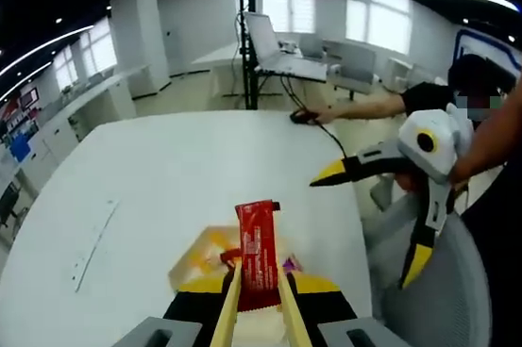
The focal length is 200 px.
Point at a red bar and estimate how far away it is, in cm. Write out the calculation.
Location: (257, 253)
Opposite edges: (241, 256), (275, 255)
Apparent size = sqrt((275 - 241)^2 + (256 - 255)^2) = 34 px
True size: about 2.5 cm
Depth = focal length * true size / apparent size = 200 * 2.5 / 34 = 14.7 cm
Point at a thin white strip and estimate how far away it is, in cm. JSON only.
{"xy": [93, 244], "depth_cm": 34.3}
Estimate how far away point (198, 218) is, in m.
0.39
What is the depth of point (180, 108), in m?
2.60
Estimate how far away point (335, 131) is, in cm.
59.2
